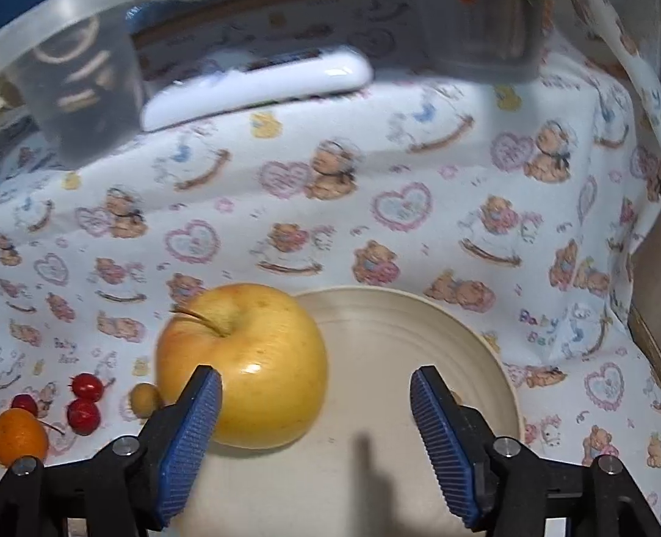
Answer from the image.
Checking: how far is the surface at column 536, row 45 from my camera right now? 16 cm
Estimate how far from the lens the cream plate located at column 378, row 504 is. 16 cm
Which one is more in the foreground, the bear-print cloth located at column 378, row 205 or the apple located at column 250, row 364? the apple
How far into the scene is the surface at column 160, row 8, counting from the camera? 27 cm
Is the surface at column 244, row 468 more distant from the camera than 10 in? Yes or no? no
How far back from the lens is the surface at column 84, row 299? 25 cm
